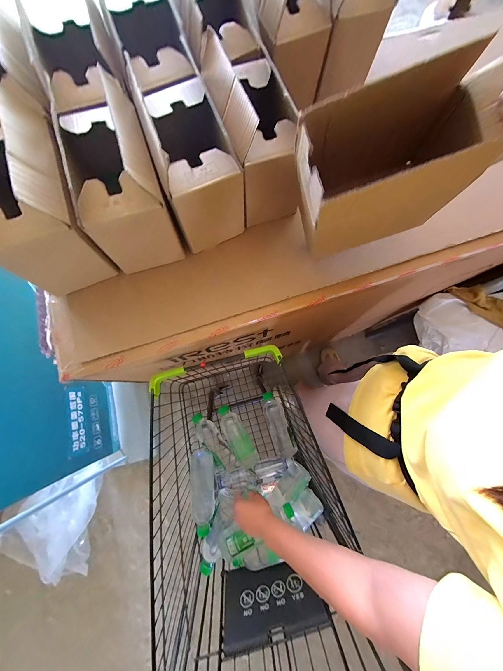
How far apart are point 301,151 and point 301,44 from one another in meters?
0.334

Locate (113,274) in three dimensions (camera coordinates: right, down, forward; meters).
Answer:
(-0.299, -0.133, 0.507)

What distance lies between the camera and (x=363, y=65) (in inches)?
24.64

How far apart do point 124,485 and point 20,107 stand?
1318mm

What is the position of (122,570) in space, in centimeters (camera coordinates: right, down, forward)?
(-57.0, 103.8, 103.8)

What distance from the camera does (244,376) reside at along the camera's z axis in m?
0.782

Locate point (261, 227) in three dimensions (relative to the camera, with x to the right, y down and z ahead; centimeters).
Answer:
(2.4, -25.4, 55.3)

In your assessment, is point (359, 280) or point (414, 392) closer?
point (414, 392)

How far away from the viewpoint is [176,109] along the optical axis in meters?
0.420

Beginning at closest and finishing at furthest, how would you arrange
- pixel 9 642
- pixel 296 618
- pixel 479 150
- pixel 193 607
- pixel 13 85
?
pixel 479 150 < pixel 13 85 < pixel 296 618 < pixel 193 607 < pixel 9 642

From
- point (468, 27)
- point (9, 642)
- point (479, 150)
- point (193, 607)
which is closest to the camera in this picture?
point (479, 150)

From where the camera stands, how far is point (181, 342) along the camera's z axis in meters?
0.490

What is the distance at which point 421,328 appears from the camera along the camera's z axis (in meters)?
0.860

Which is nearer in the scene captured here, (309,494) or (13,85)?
(13,85)

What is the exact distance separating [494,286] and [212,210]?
938 millimetres

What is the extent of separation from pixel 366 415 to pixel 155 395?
0.429 meters

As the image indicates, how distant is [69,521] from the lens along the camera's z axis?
98.7 cm

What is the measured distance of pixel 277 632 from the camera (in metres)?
0.483

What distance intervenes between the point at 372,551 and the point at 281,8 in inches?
69.69

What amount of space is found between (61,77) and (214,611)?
44.14 inches

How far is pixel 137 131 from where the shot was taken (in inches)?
15.75

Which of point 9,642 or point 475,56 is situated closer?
point 475,56

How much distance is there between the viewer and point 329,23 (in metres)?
0.470
